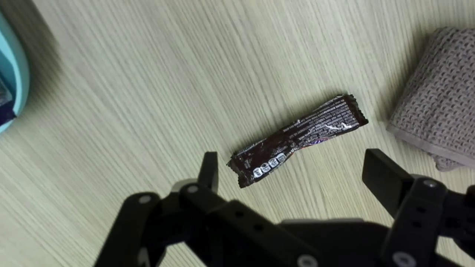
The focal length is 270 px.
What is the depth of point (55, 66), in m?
0.230
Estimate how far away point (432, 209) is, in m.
0.089
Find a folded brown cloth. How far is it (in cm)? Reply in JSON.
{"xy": [442, 99], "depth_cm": 21.6}
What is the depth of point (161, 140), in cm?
26.1
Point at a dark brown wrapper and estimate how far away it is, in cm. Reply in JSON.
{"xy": [297, 139], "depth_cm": 23.1}
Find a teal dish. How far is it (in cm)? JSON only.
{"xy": [20, 74], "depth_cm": 20.1}
